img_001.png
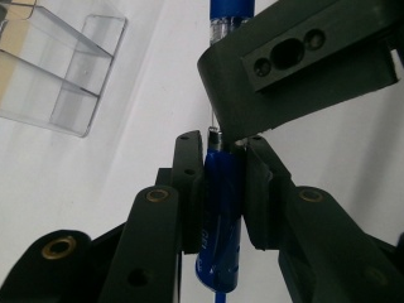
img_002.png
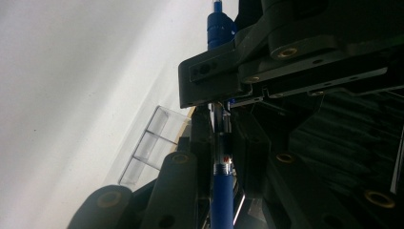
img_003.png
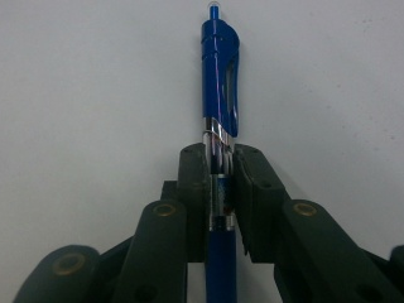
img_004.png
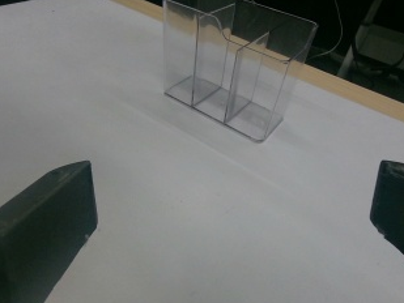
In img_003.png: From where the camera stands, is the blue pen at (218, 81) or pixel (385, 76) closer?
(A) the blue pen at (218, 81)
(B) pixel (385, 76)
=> (A)
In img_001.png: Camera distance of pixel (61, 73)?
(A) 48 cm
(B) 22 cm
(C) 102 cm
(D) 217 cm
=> (B)
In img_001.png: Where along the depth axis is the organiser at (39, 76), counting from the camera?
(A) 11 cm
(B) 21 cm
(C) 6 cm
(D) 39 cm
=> (B)
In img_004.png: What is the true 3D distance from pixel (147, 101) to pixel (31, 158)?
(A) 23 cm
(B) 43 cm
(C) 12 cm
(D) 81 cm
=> (C)
